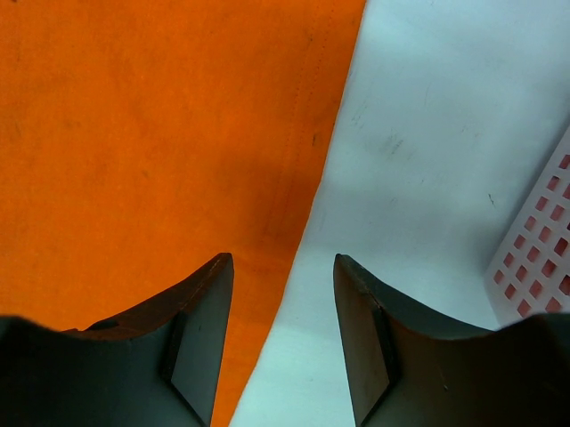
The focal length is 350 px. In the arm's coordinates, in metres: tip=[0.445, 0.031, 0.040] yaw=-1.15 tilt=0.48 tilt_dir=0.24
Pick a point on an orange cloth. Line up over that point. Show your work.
Orange cloth: at (166, 124)
Spot straight below the gripper: (276, 227)
Offset right in the image ≈ -0.048 m
Offset up in the image ≈ 0.053 m
Image right, in the arm's axes = (cos(yaw), sin(yaw)) = (cos(-1.15), sin(-1.15)) = (0.408, -0.913)
Image up, in the arm's axes = (-sin(yaw), cos(yaw)) = (0.913, 0.408)
Move = offset right * image right + offset up * image up = -0.048 * (0.408, -0.913) + 0.053 * (0.913, 0.408) = (0.029, 0.065) m
New position = tip + move = (0.445, 0.031) + (0.029, 0.065) = (0.474, 0.096) m
Distance to move = sqrt(0.029^2 + 0.065^2) = 0.071 m
Lined up to begin with (within 0.02 m)? 0.071 >= 0.02, so no
